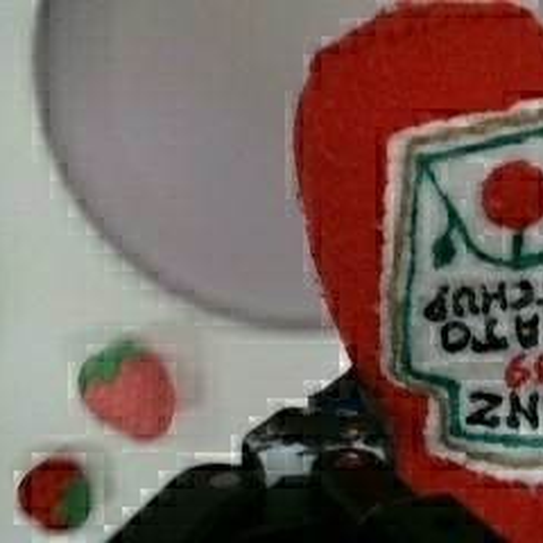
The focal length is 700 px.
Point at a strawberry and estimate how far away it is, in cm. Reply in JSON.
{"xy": [127, 390], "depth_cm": 36.5}
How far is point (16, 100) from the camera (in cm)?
36.4
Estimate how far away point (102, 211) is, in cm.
37.4
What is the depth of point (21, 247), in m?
0.378
